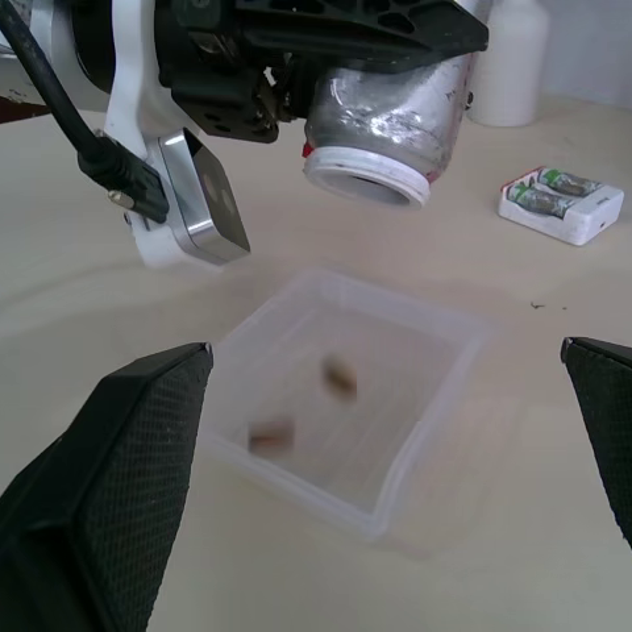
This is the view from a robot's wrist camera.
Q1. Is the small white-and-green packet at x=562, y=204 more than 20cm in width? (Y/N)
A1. N

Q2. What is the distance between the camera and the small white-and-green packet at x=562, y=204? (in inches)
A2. about 14.6in

